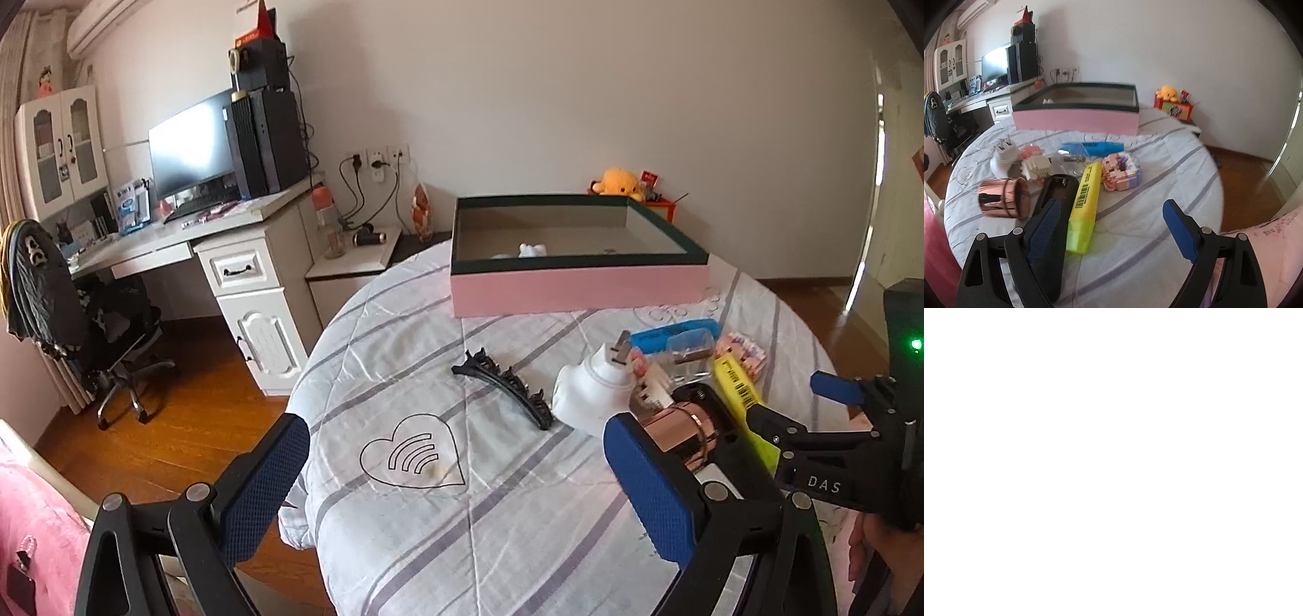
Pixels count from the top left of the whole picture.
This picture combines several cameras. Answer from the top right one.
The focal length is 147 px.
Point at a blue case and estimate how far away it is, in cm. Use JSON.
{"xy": [1092, 147], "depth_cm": 21.6}
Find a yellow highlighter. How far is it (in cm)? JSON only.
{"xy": [1085, 203], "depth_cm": 13.2}
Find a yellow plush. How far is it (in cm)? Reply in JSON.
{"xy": [1168, 92], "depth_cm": 103.5}
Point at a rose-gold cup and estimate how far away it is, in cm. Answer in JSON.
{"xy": [1002, 199], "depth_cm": 11.0}
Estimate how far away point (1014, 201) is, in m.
0.113
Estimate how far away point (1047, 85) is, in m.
1.236
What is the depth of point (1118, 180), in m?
0.165
